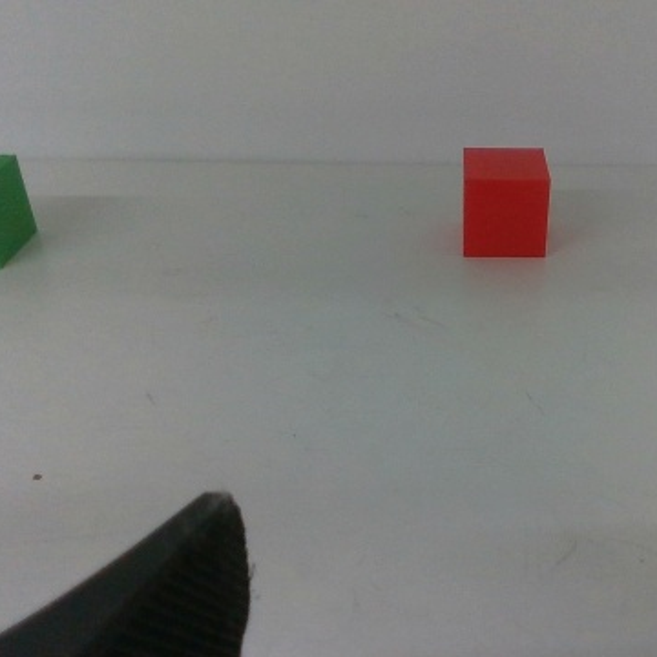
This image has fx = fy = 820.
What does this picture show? A pale, lightly marked surface with a red cube at the right, part of a green block at the left edge, and a dark ridged gripper finger in the lower left corner.
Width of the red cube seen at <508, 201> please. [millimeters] 49 mm
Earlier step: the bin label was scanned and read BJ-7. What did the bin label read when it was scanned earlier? BJ-7
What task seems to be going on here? Probably picking up or moving coloured blocks.
